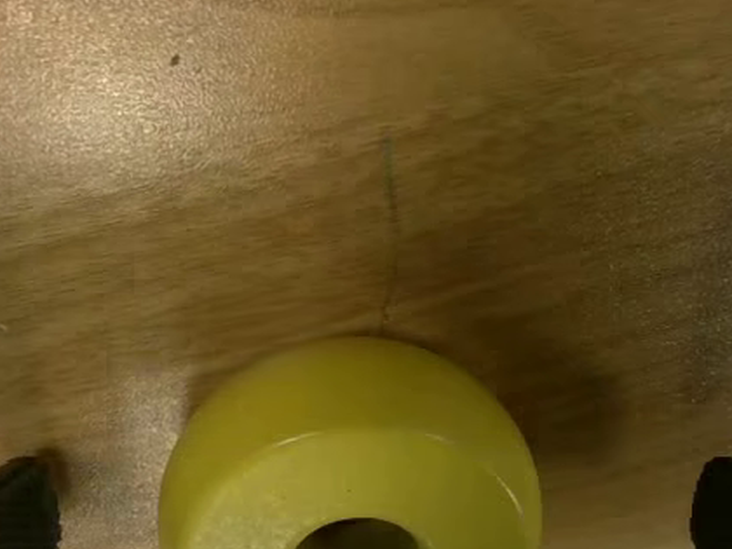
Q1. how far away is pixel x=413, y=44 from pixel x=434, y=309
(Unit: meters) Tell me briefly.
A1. The real-world distance between pixel x=434, y=309 and pixel x=413, y=44 is approximately 0.034 meters.

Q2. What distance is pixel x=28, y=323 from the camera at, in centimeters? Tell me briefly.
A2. From where the picture was taken, pixel x=28, y=323 is about 8.7 centimeters away.

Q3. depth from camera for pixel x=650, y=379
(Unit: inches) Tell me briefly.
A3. The camera is separated from pixel x=650, y=379 by 3.9 inches.

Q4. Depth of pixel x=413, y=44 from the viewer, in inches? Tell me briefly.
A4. The distance between the lens and pixel x=413, y=44 is 3.0 inches.

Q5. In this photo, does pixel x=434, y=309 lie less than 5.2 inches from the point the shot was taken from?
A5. Yes.

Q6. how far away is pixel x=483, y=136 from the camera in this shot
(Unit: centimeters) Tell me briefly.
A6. Pixel x=483, y=136 sits 8.2 centimeters from the camera.

